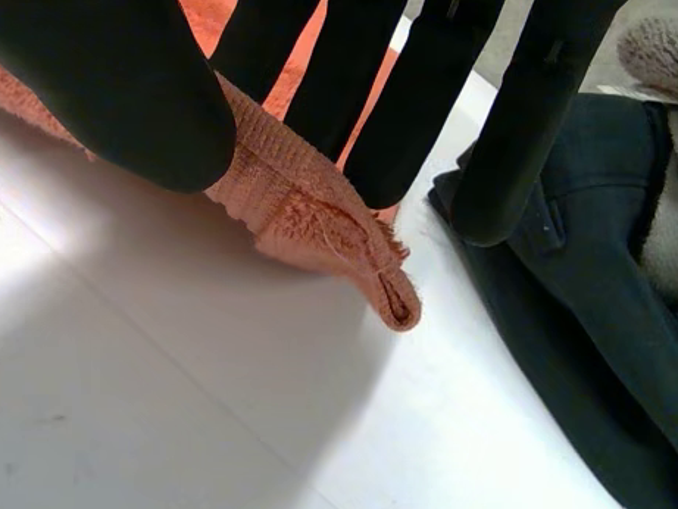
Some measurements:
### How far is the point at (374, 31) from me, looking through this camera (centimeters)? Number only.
13.0

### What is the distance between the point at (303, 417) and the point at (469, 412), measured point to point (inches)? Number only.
2.7

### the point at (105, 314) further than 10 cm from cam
Yep.

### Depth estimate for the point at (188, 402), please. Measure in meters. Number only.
0.150

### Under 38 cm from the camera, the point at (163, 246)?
Yep.

